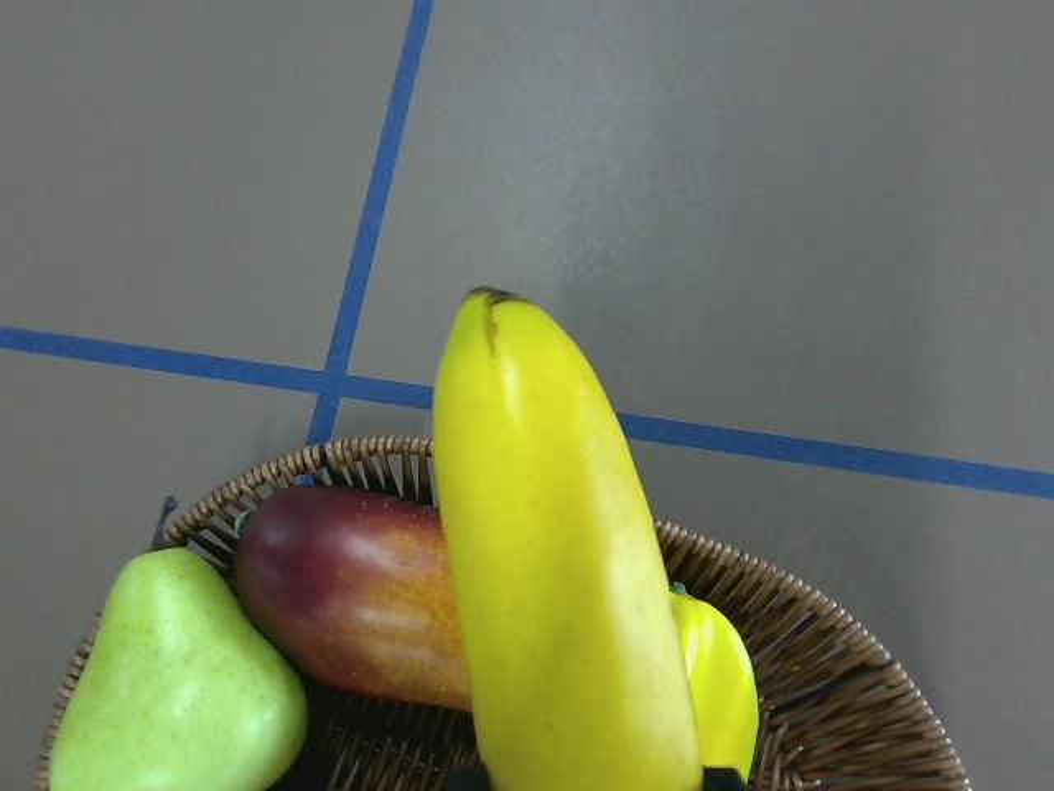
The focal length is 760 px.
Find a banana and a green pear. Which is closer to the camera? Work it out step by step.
Banana: pixel (562, 585), depth: about 13.0 cm
Green pear: pixel (185, 704), depth: about 23.6 cm
Depths: 13.0 < 23.6
Closer: banana
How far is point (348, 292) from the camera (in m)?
0.346
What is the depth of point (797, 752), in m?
0.282
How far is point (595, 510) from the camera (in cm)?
13.7
